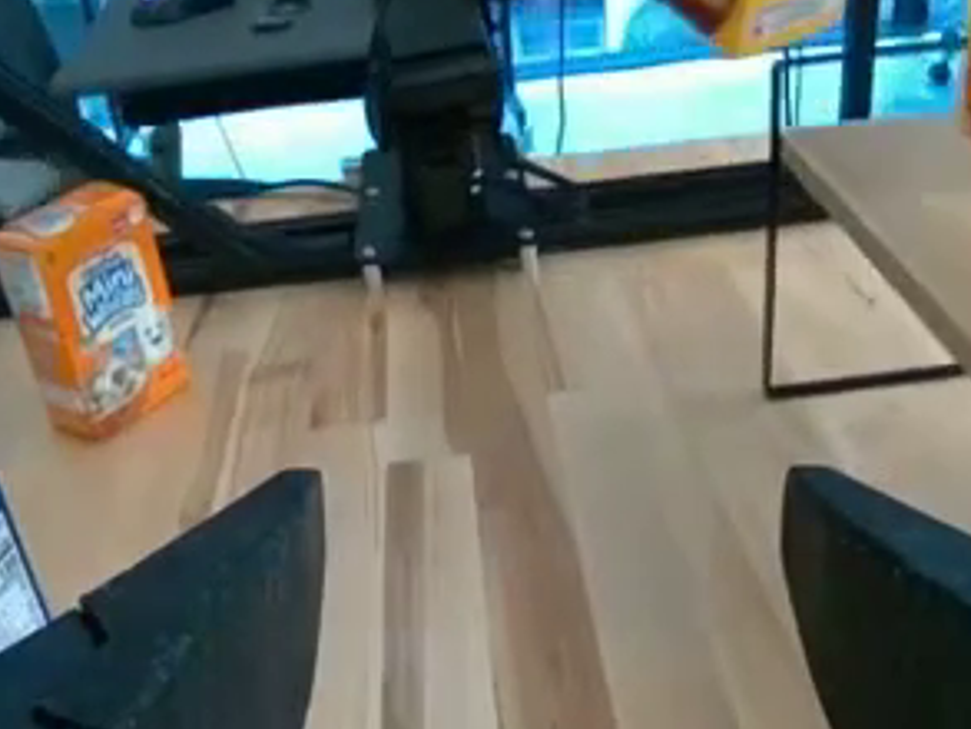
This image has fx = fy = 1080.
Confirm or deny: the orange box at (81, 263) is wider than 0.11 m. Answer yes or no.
No
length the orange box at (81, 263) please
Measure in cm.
13.1 cm
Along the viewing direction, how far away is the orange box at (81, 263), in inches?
22.3 in
